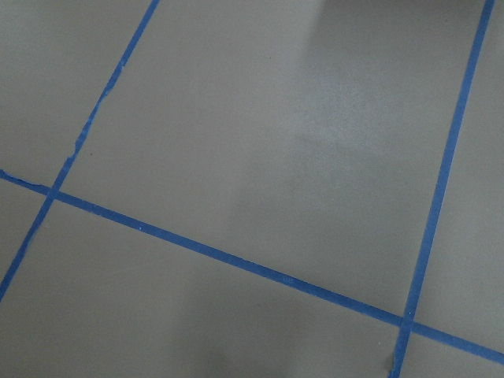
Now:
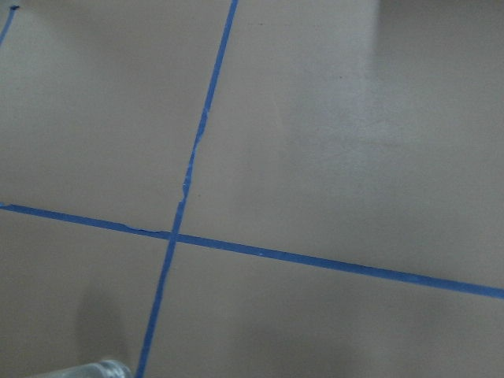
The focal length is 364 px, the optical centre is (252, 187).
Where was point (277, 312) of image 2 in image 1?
[143, 292]
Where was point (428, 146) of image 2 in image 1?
[338, 148]
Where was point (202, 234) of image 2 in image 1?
[84, 196]
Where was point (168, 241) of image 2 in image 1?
[45, 197]
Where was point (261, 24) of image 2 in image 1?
out of view
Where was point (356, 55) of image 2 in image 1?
[291, 39]
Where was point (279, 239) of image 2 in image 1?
[164, 216]
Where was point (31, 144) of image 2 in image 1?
out of view
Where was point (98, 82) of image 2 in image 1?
[12, 9]
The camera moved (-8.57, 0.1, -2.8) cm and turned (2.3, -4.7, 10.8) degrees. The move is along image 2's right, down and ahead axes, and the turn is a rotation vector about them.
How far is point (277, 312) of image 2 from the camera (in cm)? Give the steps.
Match in image 1: (143, 292)
Lens distortion: small
With the camera's turn undone = (143, 292) rotated by (-2.3, 4.7, -10.8) degrees = (196, 322)
Parallax in x = 196 - 277 = -81 px
Pixels from centre = 196 - 252 = -56 px
Depth = (focal length · move right - pixels from centre · move ahead) / parallax = (364 · (-8.57) - (-56) · (-2.8)) / (-81) = (-3119.48 - 156.8) / (-81) = -3276.28 / (-81) = 40.4 cm
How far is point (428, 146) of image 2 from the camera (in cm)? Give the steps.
Match in image 1: (338, 148)
Lens distortion: small
With the camera's turn undone = (338, 148) rotated by (-2.3, 4.7, -10.8) degrees = (362, 143)
Parallax in x = 362 - 428 = -66 px
Pixels from centre = 362 - 252 = 110 px
Depth = (focal length · move right - pixels from centre · move ahead) / parallax = (364 · (-8.57) - 110 · (-2.8)) / (-66) = (-3119.48 - (-308)) / (-66) = -2811.48 / (-66) = 42.6 cm
